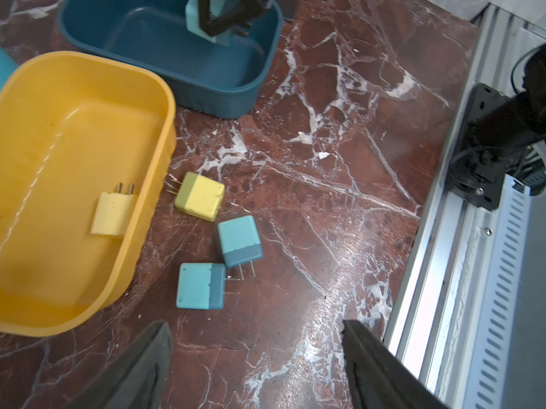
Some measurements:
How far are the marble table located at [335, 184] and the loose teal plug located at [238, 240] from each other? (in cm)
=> about 15.1cm
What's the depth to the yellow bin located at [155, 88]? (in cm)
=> about 24.3cm
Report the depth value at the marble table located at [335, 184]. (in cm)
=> about 31.2cm
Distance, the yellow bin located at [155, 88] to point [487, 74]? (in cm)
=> about 52.9cm
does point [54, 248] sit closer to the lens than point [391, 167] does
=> yep
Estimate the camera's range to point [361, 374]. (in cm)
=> about 8.3cm
